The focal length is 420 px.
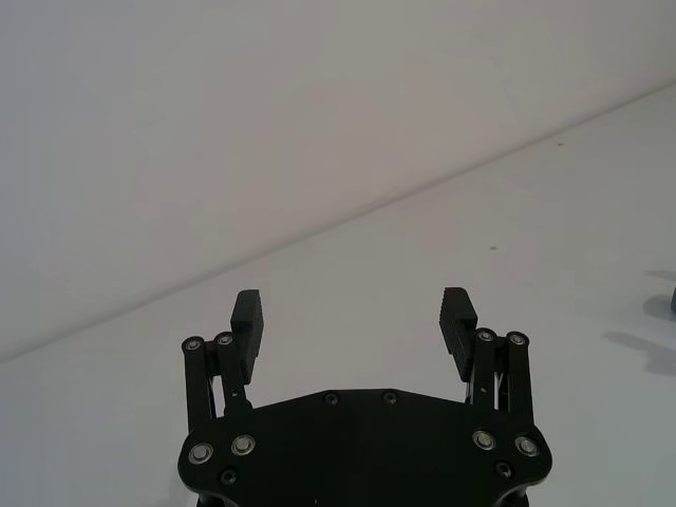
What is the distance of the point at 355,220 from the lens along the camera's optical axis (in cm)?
51.7

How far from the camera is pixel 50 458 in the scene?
280mm

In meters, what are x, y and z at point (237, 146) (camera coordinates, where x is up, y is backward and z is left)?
(0.105, -0.402, 0.097)

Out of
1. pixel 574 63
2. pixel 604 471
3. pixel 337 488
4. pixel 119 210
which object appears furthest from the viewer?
pixel 574 63

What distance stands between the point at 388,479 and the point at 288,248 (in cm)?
39.7

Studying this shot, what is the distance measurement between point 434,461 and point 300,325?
277 mm

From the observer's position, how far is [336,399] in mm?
113

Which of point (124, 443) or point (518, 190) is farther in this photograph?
point (518, 190)

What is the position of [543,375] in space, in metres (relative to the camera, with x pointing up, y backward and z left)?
(-0.085, -0.292, -0.146)

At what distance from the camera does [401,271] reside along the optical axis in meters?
0.42

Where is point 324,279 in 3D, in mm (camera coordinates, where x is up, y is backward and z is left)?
(-24, -423, 12)

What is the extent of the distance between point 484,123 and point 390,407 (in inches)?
19.02

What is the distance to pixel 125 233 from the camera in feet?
1.27

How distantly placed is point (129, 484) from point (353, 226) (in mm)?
341

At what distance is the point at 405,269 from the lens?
16.58 inches

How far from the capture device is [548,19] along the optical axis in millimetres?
475

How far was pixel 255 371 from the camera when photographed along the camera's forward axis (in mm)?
329

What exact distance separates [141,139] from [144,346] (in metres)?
0.18

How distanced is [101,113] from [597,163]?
51.2 centimetres

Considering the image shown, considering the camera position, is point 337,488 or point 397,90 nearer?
point 337,488

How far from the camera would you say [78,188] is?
0.35 meters

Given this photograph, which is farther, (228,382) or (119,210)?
(119,210)

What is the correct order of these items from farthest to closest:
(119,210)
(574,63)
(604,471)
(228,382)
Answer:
(574,63) → (119,210) → (604,471) → (228,382)
